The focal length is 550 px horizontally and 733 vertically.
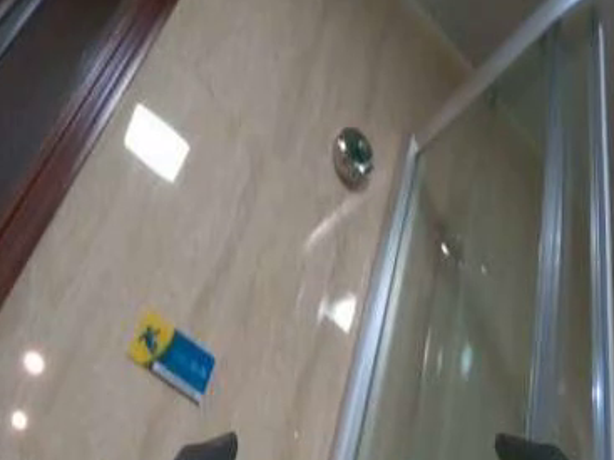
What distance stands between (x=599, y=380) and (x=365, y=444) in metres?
0.408

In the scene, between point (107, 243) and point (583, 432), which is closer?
point (583, 432)

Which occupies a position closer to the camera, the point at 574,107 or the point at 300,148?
the point at 574,107

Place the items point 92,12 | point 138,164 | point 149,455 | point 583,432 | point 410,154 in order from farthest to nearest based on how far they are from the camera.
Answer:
point 410,154, point 92,12, point 138,164, point 149,455, point 583,432

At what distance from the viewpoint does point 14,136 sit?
893mm

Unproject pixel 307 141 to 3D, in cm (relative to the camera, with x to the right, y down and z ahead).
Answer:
(0.3, -13.0, 108.0)

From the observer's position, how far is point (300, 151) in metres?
1.064

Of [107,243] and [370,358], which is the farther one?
[370,358]

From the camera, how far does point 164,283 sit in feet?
2.783

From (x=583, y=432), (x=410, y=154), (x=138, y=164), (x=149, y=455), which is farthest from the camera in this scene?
(x=410, y=154)

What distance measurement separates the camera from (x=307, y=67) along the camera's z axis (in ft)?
3.752

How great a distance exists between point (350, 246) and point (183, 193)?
12.77 inches

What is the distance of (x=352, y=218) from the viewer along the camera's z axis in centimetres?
107.1

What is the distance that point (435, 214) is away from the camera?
114.3 centimetres

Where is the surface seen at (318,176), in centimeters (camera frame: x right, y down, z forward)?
(2.5, -7.8, 106.4)

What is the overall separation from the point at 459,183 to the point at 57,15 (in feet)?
2.661

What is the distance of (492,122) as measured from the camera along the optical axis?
3.786 ft

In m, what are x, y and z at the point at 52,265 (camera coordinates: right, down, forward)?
(-0.353, 0.037, 0.781)

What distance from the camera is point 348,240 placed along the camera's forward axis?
1.050 m

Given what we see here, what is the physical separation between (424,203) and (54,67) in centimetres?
71.8

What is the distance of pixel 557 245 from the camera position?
677 millimetres

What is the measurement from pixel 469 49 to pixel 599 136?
2.332 ft

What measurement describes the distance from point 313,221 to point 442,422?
358 mm
